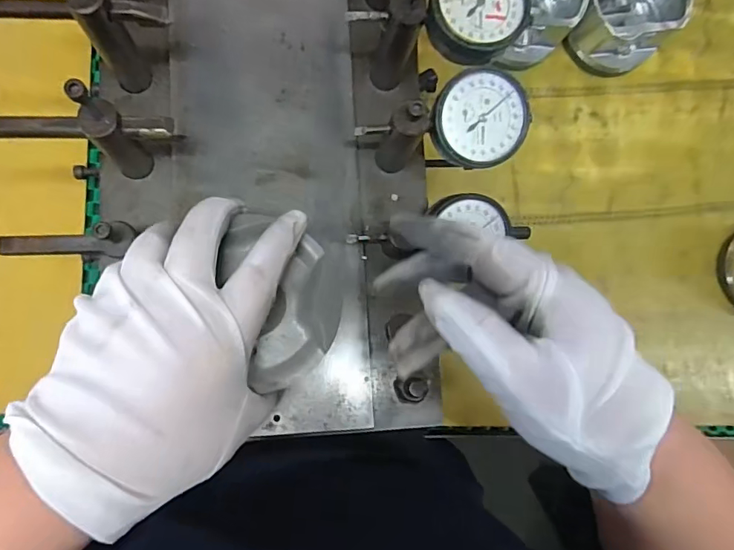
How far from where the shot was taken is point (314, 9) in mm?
346

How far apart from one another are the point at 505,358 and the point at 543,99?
1.402 feet

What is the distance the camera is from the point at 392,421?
324 millimetres

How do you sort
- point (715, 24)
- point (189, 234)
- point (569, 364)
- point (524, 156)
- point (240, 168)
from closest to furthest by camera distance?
1. point (569, 364)
2. point (189, 234)
3. point (240, 168)
4. point (524, 156)
5. point (715, 24)

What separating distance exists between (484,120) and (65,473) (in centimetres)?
27.4

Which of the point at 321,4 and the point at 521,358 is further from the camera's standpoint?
the point at 321,4

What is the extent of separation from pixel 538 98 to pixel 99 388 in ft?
1.672

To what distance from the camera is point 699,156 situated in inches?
22.37

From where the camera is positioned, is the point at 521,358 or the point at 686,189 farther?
the point at 686,189

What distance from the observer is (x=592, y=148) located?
540 mm

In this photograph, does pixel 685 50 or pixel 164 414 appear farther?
pixel 685 50

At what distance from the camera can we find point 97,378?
0.635ft

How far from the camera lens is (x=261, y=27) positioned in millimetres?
339

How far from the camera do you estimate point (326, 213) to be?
325mm

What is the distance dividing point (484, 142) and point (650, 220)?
1.112 ft

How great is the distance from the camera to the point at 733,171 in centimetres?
57.1

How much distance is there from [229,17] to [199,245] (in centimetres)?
20.1

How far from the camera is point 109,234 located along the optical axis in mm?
252

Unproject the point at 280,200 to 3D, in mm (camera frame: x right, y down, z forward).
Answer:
(-58, -49, 321)

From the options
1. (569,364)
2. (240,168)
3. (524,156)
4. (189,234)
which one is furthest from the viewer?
(524,156)

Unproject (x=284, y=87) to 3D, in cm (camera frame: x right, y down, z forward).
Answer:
(-5.8, -12.8, 33.3)

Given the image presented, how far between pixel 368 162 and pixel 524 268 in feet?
0.545

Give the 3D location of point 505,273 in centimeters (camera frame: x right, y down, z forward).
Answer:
(5.8, 0.0, 21.3)
